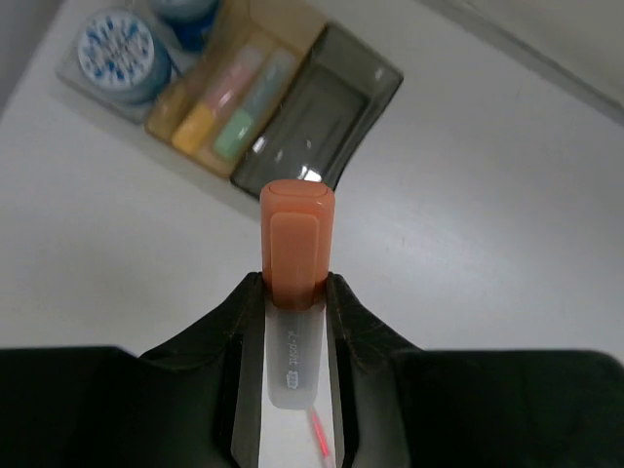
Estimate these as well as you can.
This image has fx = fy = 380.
closer one (the point at x=489, y=235, the point at x=201, y=133) ... The point at x=201, y=133.
closer one (the point at x=63, y=258, the point at x=556, y=233) ... The point at x=63, y=258.
real distance the point at x=483, y=175 to the point at x=242, y=154 ... 25 cm.
point-to-point distance the point at x=556, y=233–the point at x=201, y=133 ... 38 cm.
the point at x=242, y=154 z-depth ... 36 cm.
distance from camera to the point at x=483, y=175 ... 40 cm.
sensor-to-point at x=130, y=234 distance ... 36 cm.
